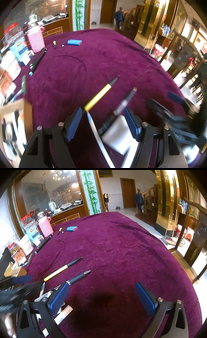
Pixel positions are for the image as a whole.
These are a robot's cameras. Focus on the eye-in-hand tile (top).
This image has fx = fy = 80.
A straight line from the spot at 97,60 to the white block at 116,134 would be 8.8 inches long.
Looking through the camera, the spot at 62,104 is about 6.2 inches away.
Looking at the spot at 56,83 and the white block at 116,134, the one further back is the spot at 56,83.
